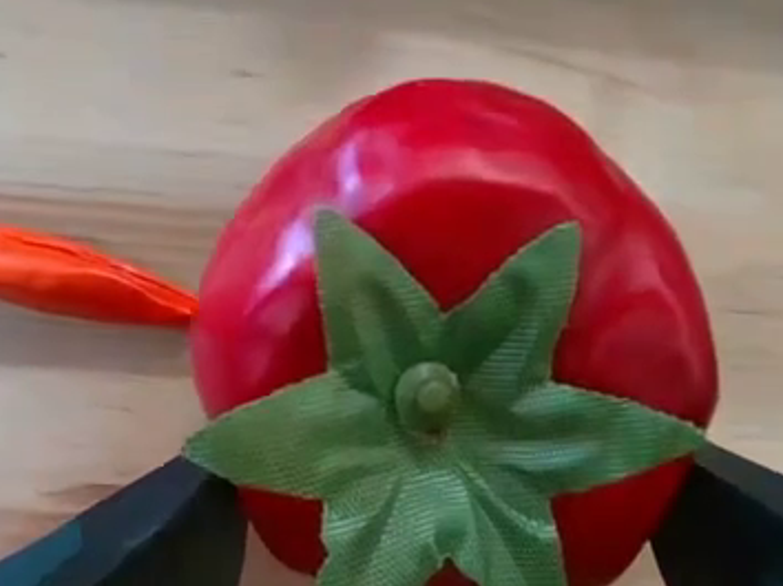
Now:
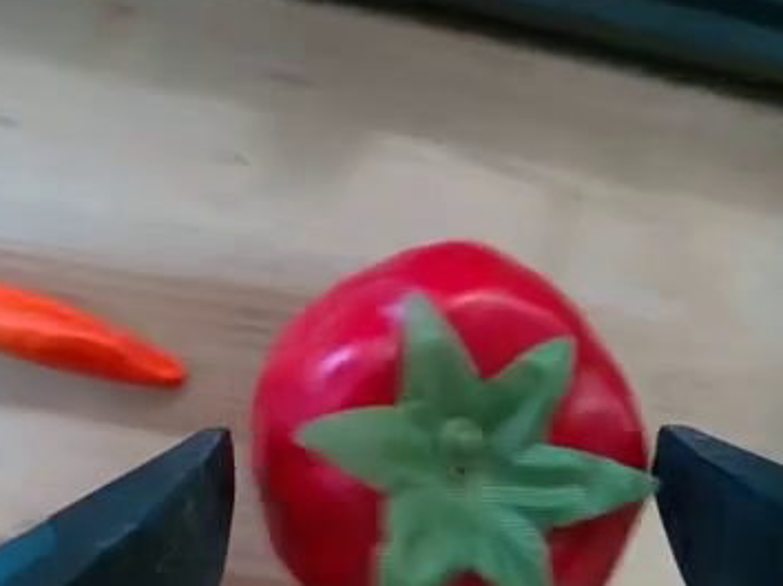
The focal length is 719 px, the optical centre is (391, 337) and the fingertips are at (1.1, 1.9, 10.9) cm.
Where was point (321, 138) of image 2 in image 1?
[330, 39]
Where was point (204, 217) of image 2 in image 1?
[211, 138]
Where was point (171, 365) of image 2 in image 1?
[189, 300]
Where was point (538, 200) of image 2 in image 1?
[583, 89]
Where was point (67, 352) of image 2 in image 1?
[76, 293]
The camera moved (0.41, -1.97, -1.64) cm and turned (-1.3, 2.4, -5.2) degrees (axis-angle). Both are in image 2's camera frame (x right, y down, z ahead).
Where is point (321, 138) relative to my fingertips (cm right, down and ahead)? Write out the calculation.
In image 1: (330, 39)
Lens distortion: small
With the camera's turn undone = (330, 39) rotated by (1.3, -2.4, 5.2) degrees = (327, 13)
Parallax in y = 13 - 138 = -125 px
Pixels from centre = 13 - 337 = -324 px
Depth = (focal length * move down - pixels from centre * move ahead) / parallax = (719 * (-1.97) - (-324) * (-1.64)) / (-125) = (-1416.43 - 531.36) / (-125) = -1947.79 / (-125) = 15.6 cm
Right of the camera = (x - centre x) * depth / focal length = (321 - 391) * 15.6 / 719 = -1.5 cm
Down from the camera = (y - centre y) * depth / focal length = (138 - 337) * 15.6 / 719 = -4.3 cm
From the fingertips = (right, down, depth) - fingertips = (-1.5, -4.3, 15.6) - (1.1, 1.9, 10.9) = (-2.6, -6.2, 4.7) cm
Between the fingers? no
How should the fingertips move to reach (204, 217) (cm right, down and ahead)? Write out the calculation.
In image 1: (211, 138)
Lens distortion: small
With the camera's turn undone = (211, 138) rotated by (1.3, -2.4, 5.2) degrees = (197, 101)
Parallax in y = 101 - 217 = -116 px
Pixels from centre = 101 - 337 = -236 px
Depth = (focal length * move down - pixels from centre * move ahead) / parallax = (719 * (-1.97) - (-236) * (-1.64)) / (-116) = (-1416.43 - 387.04) / (-116) = -1803.47 / (-116) = 15.5 cm
Right of the camera = (x - centre x) * depth / focal length = (204 - 391) * 15.5 / 719 = -4.0 cm
Down from the camera = (y - centre y) * depth / focal length = (217 - 337) * 15.5 / 719 = -2.6 cm
From the fingertips = (right, down, depth) - fingertips = (-4.0, -2.6, 15.5) - (1.1, 1.9, 10.9) = (-5.1, -4.5, 4.6) cm
Between the fingers? no
